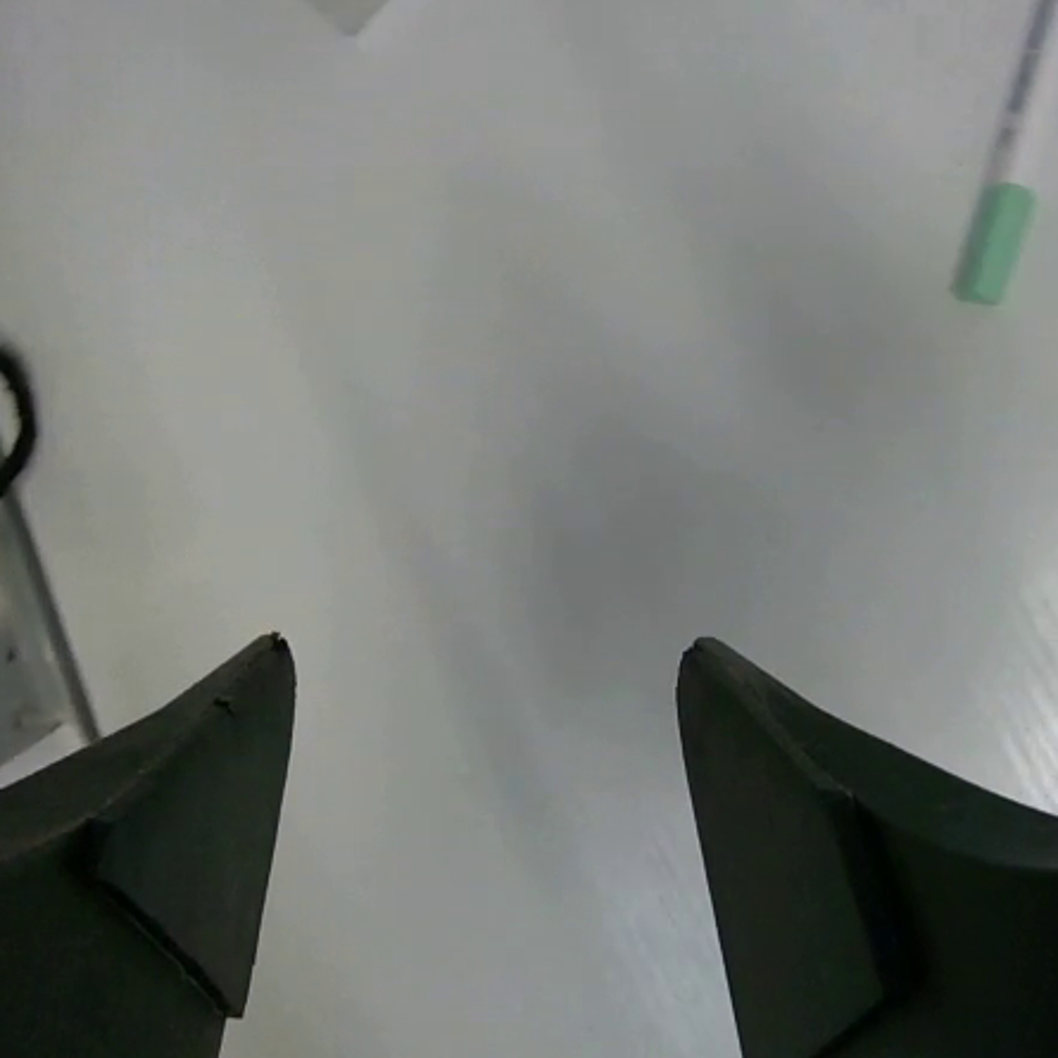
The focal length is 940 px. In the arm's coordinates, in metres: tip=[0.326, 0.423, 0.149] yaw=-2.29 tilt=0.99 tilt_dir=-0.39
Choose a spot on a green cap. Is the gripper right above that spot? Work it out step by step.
Green cap: at (1006, 205)
Spot straight below the gripper: (717, 616)
Gap right in the picture ≈ 0.083 m
Gap up in the picture ≈ 0.111 m
Picture right, in the arm's axes = (cos(yaw), sin(yaw)) = (cos(-2.29), sin(-2.29)) = (-0.659, -0.752)
Picture up, in the arm's axes = (-sin(yaw), cos(yaw)) = (0.752, -0.659)
Move = gap right × picture right + gap up × picture up = 0.083 × (-0.659, -0.752) + 0.111 × (0.752, -0.659) = (0.029, -0.136) m
Target = tip + move = (0.326, 0.423) + (0.029, -0.136) = (0.355, 0.287) m
Length of the move = √(0.029² + (-0.136)²) = 0.139 m
Lined up (within 0.02 m)? 0.139 ≥ 0.02, so no
